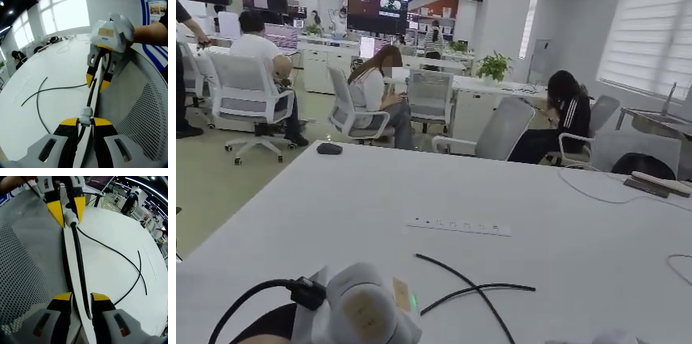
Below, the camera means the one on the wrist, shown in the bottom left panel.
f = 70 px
Question: What's the depth to the spot at (112, 220)?
Answer: 18.9 inches

Question: Is the gap between the camera and the spot at (99, 256) smaller than 7 inches?
Answer: no

Question: Range to the spot at (98, 245)?
Answer: 12.6 inches

Question: Compared to the spot at (115, 281), how much farther from the lens is the spot at (97, 233)?
Answer: 3.8 inches

